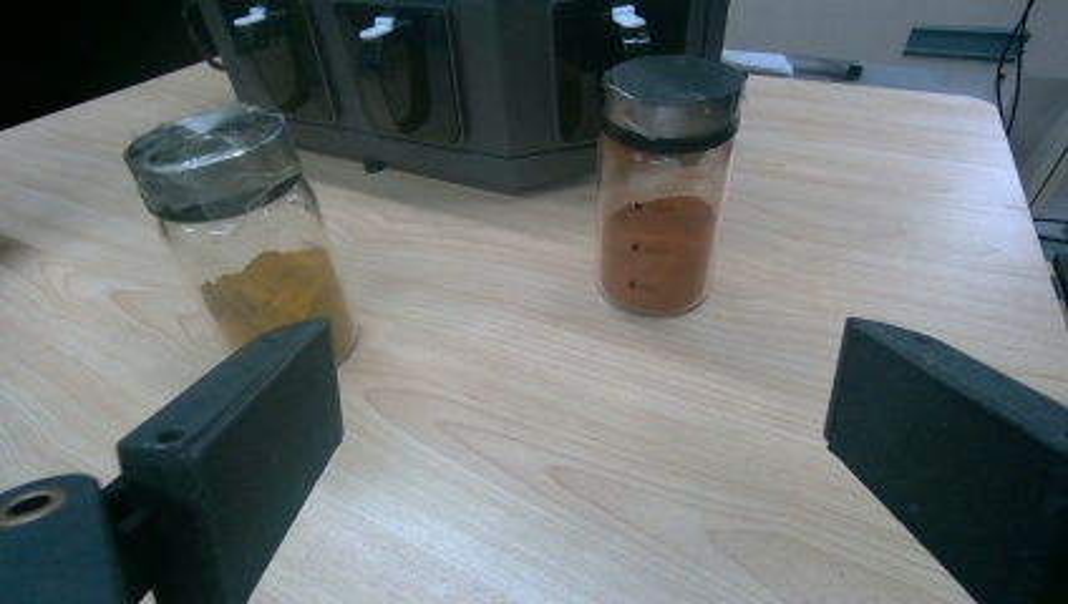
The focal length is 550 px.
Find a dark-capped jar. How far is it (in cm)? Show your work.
Pixel: (666, 182)
Edges: (657, 316), (675, 55)
Size in the image = sqrt((675 - 657)**2 + (316 - 55)**2) = 262 px
Actual size ~ 11.3 cm
Depth = focal length * actual size / size in the image = 550 * 11.3 / 262 = 23.7 cm
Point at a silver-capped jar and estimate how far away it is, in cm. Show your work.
Pixel: (243, 227)
Edges: (185, 271), (320, 214)
Size in the image = sqrt((320 - 185)**2 + (271 - 214)**2) = 147 px
Actual size ~ 5.3 cm
Depth = focal length * actual size / size in the image = 550 * 5.3 / 147 = 19.8 cm
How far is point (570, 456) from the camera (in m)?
0.207
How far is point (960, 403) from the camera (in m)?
0.071
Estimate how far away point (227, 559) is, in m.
0.063
